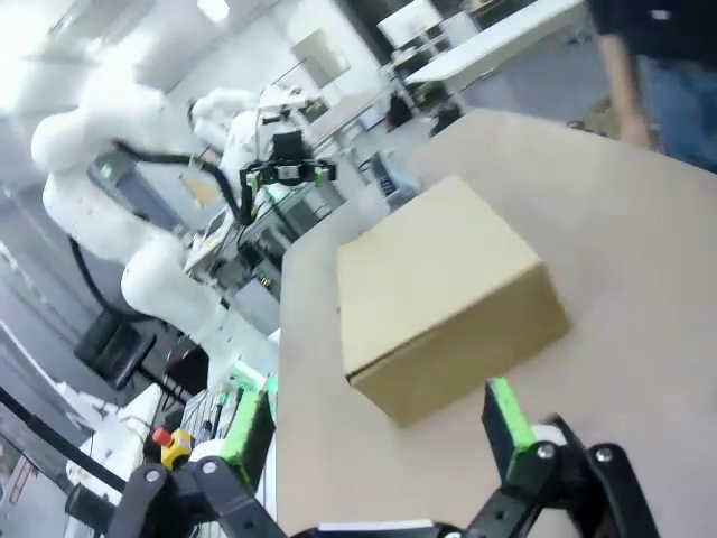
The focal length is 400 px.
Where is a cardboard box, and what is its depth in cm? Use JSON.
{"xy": [449, 302], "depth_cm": 31.6}
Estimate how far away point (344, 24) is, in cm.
506.8
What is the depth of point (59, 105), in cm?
265.9
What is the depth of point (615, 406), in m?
0.245
